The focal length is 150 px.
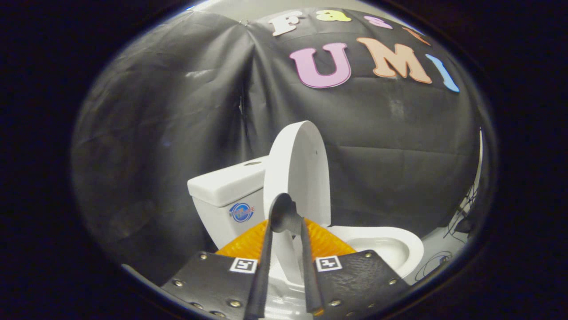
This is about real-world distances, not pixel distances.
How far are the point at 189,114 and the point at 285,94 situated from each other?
511mm

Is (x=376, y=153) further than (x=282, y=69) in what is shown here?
No

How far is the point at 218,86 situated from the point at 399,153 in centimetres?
87.9

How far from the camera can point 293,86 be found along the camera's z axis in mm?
687

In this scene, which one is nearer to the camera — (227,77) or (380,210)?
(227,77)

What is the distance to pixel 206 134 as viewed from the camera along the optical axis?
498 mm

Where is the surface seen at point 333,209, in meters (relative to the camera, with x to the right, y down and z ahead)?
(0.252, 0.273, 0.734)

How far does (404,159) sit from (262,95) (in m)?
0.799

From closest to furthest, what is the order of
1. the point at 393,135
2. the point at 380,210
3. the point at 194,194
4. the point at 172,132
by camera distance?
the point at 194,194 < the point at 172,132 < the point at 393,135 < the point at 380,210

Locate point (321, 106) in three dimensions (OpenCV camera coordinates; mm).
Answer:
(170, -337, 653)

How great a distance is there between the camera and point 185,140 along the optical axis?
17.11 inches

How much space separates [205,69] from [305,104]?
0.549m

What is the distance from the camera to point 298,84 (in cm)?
67.5

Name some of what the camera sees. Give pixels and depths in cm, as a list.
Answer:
- bowl [391, 244]: 31.4 cm
- tank [226, 186]: 21.5 cm

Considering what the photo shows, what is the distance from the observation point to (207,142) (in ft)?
1.655

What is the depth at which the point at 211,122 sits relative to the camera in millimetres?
507

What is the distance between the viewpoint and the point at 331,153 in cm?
68.3

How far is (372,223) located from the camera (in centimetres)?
63.4
